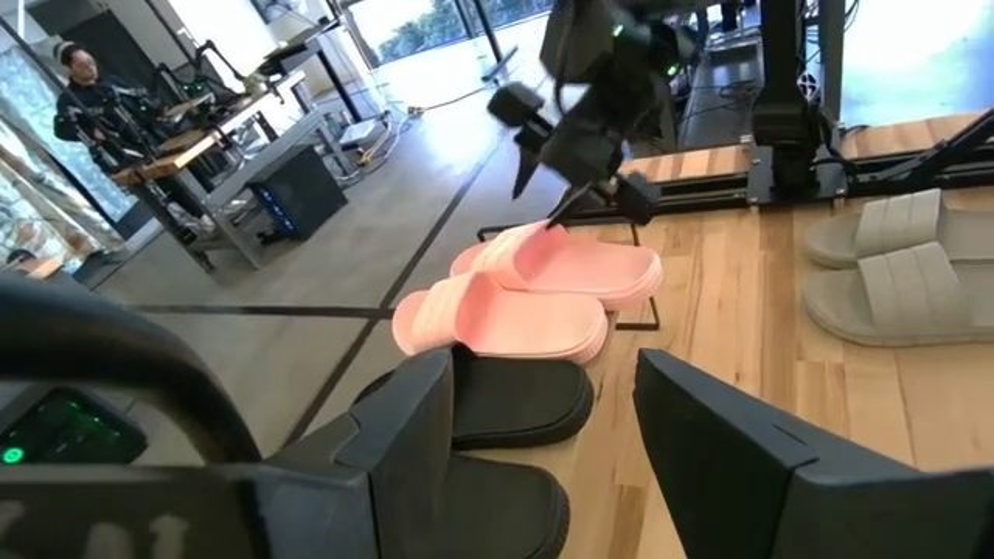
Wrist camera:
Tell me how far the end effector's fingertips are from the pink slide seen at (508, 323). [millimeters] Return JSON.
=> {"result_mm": 404}
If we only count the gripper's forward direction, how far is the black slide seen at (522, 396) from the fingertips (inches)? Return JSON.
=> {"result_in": 10.9}
